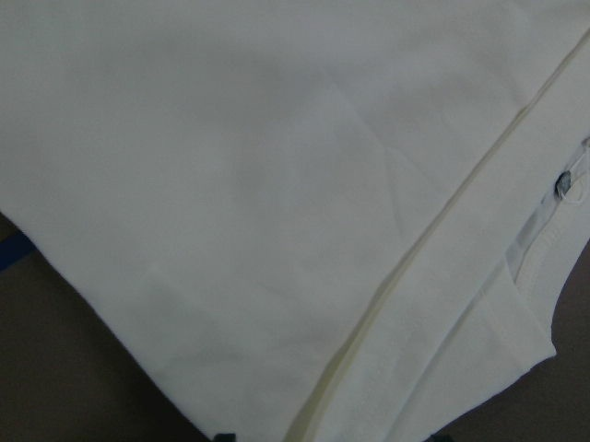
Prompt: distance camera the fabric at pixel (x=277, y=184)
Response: 19.4cm.

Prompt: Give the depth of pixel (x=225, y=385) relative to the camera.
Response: 17.1cm.

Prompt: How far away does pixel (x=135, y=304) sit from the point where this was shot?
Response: 16.6cm.

